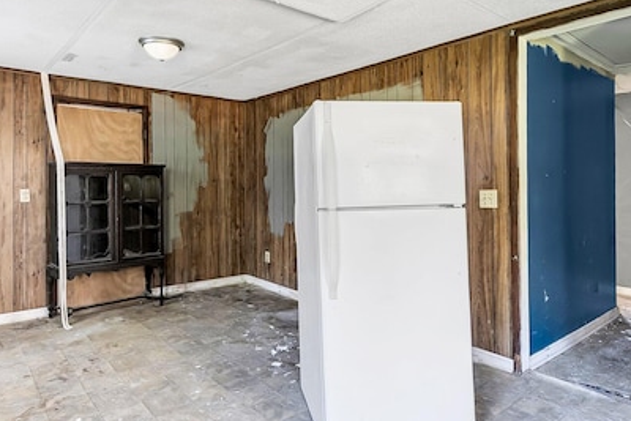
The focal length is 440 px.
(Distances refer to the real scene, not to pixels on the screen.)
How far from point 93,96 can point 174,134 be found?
2.97ft

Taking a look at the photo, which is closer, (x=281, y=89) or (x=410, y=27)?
(x=410, y=27)

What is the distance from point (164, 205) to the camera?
471 centimetres

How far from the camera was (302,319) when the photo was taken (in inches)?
98.7

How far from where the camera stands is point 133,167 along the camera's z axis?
13.6ft

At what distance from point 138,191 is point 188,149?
3.03 ft

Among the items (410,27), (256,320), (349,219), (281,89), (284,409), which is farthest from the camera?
(281,89)

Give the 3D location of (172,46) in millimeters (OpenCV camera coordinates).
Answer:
(-1026, -1175, 3022)

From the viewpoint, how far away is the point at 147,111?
15.0ft

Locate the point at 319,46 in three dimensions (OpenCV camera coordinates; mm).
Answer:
(20, -1253, 3282)

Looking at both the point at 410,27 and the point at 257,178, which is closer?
the point at 410,27

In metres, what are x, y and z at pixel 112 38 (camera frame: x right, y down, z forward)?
(-1.45, -1.23, 3.00)

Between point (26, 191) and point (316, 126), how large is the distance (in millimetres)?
3312

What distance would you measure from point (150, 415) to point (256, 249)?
119 inches

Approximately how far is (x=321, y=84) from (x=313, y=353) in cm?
295

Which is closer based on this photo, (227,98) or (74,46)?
(74,46)

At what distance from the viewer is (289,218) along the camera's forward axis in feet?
15.8

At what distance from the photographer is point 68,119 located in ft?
13.5

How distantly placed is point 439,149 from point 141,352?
8.37 ft

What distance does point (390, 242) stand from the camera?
2057 mm

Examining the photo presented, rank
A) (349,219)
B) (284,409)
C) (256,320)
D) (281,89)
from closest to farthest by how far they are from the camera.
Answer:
(349,219), (284,409), (256,320), (281,89)

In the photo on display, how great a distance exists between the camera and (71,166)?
12.4 feet

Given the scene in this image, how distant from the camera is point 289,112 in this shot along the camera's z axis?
4791 millimetres
